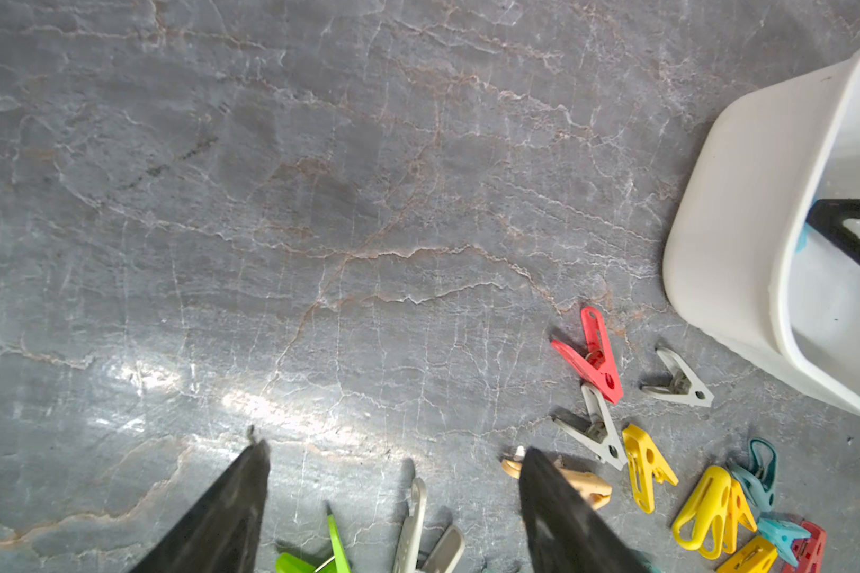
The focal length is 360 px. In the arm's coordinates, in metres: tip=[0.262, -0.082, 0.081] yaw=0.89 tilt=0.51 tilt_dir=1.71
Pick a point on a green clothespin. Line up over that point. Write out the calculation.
Green clothespin: pixel (338, 560)
Spot straight below the gripper: (334, 363)
Offset right in the picture ~ -0.001 m
Offset up in the picture ~ -0.088 m
Picture right, in the arm's axes = (cos(yaw), sin(yaw)) = (cos(0.89), sin(0.89)) = (0.629, 0.777)
Picture up, in the arm's axes = (-sin(yaw), cos(yaw)) = (-0.777, 0.629)
Move = offset right * picture right + offset up * picture up = -0.001 * (0.629, 0.777) + (-0.088) * (-0.777, 0.629) = (0.068, -0.056) m
New position = tip + move = (0.262, -0.082) + (0.068, -0.056) = (0.330, -0.138) m
Distance to move = sqrt(0.068**2 + (-0.056)**2) = 0.088 m
Lined up before the move (within 0.02 m)? 0.088 >= 0.02, so no
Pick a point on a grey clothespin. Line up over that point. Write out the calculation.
Grey clothespin: pixel (414, 529)
Spot straight below the gripper: (334, 363)
Offset right in the picture ~ 0.035 m
Offset up in the picture ~ -0.078 m
Picture right, in the arm's axes = (cos(yaw), sin(yaw)) = (cos(0.89), sin(0.89)) = (0.629, 0.777)
Picture up, in the arm's axes = (-sin(yaw), cos(yaw)) = (-0.777, 0.629)
Move = offset right * picture right + offset up * picture up = 0.035 * (0.629, 0.777) + (-0.078) * (-0.777, 0.629) = (0.083, -0.022) m
New position = tip + move = (0.262, -0.082) + (0.083, -0.022) = (0.345, -0.104) m
Distance to move = sqrt(0.083**2 + (-0.022)**2) = 0.086 m
Lined up before the move (within 0.02 m)? 0.086 >= 0.02, so no
